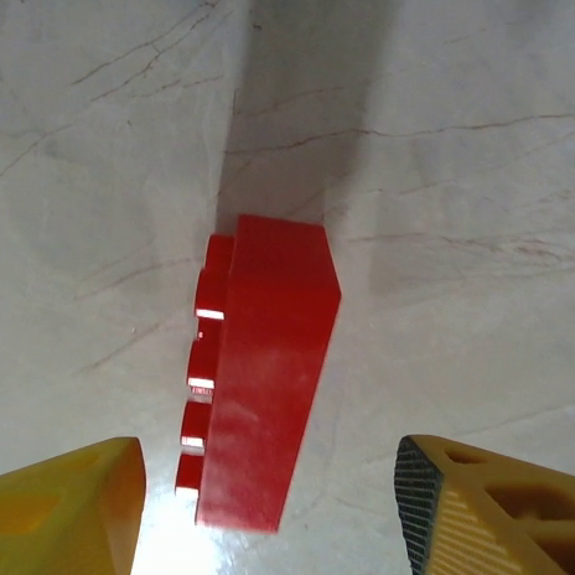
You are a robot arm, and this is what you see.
Measure the width of the red lego at (257,377) from the image. Answer in a sentence.
My estimate is 25 millimetres.
Let me know the length of the red lego at (257,377). Tell me briefly.
Probably 68 millimetres.
Depth reading at the red lego at (257,377)? Answer in a sentence.
I'd say 89 millimetres.
